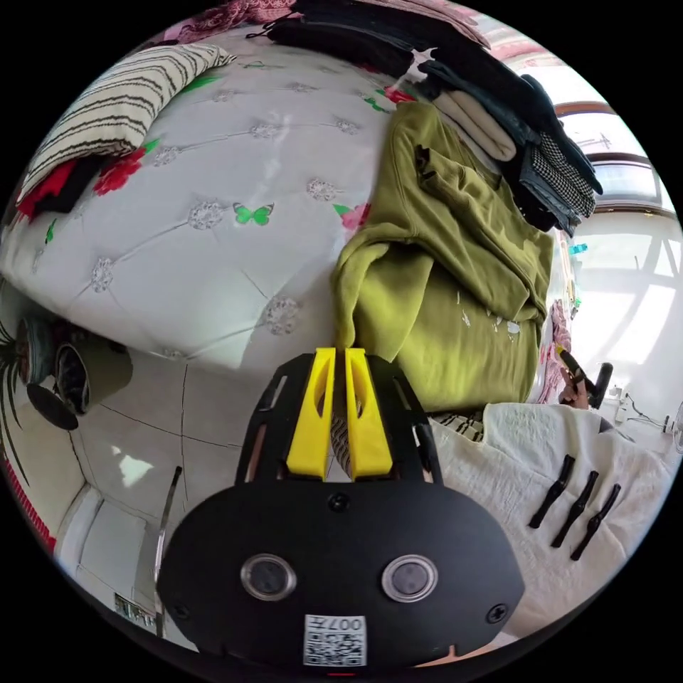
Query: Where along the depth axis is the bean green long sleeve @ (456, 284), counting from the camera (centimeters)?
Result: ~22.6 cm.
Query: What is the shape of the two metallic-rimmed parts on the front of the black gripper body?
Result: Round
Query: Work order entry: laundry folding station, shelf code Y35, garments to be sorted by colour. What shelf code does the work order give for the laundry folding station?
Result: The work order gives shelf code Y35.
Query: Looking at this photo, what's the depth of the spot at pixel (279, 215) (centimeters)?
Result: ~14.6 cm.
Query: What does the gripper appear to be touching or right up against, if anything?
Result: The edge of the green garment
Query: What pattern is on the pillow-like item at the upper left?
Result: Dark stripes on a pale background
